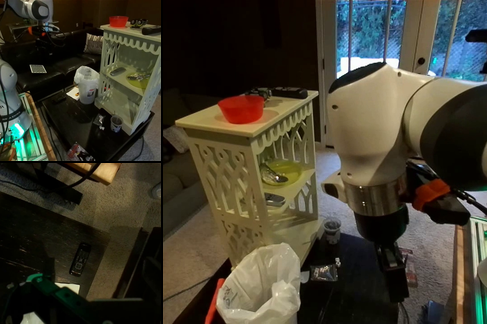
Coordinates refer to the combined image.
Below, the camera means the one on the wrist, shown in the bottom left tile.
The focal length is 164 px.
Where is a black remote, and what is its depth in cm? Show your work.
Position in the image: (80, 259)
Opposite edges: (74, 275), (86, 243)
Apparent size = √((86 - 74)² + (275 - 243)²) = 34 px
Actual size ≈ 16.1 cm
Distance = focal length × actual size / apparent size = 164 × 16.1 / 34 = 77.7 cm
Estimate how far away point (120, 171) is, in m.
1.093
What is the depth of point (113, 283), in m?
1.197
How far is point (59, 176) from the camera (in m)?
1.066
